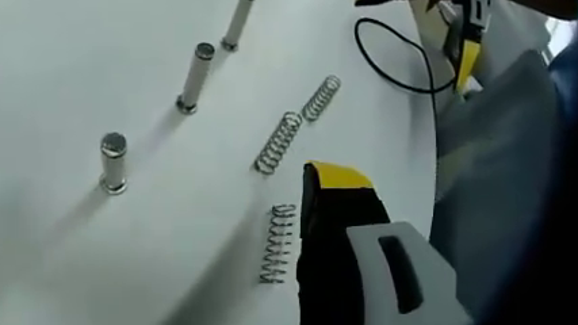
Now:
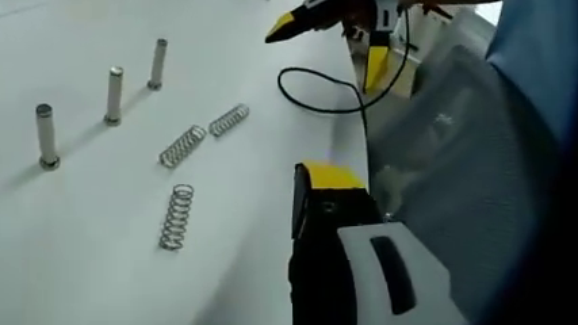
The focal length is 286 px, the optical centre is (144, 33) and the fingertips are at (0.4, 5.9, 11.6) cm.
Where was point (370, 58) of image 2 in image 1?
[464, 54]
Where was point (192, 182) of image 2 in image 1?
[292, 191]
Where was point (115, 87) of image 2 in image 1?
[199, 71]
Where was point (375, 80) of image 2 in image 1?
[465, 78]
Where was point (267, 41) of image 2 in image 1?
[357, 4]
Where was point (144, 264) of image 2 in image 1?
[241, 304]
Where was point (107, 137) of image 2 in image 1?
[183, 133]
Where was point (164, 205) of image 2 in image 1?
[261, 225]
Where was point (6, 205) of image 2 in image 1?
[71, 246]
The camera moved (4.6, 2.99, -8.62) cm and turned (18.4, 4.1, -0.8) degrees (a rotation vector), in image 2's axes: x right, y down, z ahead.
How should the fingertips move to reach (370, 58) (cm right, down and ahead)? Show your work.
Same point in image 1: (464, 54)
Lens distortion: significant, but it mostly cancels in the depth
Without the rotation = (464, 54) rotated by (-18.4, -4.1, 0.8) degrees = (443, 151)
Disparity in y = 151 - 58 = 93 px
Pixels from centre = 151 - 33 = 118 px
Depth = (focal length · move down - pixels from centre · move ahead) / disparity = (286 · 2.99 - 118 · (-8.62)) / 93 = (855.14 - (-1017.16)) / 93 = 1872.3 / 93 = 20.1 cm
Right of the camera ≈ 20.7 cm
Down from the camera ≈ 2.3 cm
Offset = (right, down, depth) - fingertips = (20.7, 2.3, 20.1) - (0.4, 5.9, 11.6) = (20.3, -3.6, 8.5) cm
Is that point where the fingertips would close? no
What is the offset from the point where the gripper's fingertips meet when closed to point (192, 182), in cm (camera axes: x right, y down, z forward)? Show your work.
Same point in image 1: (292, 191)
Lens distortion: too large to triangulate
Estimated depth ≈ 20.3 cm
Right of the camera ≈ 3.8 cm
Down from the camera ≈ 11.8 cm
Offset = (right, down, depth) - fingertips = (3.8, 11.8, 20.3) - (0.4, 5.9, 11.6) = (3.4, 5.9, 8.7) cm
Is that point where the fingertips would close? no
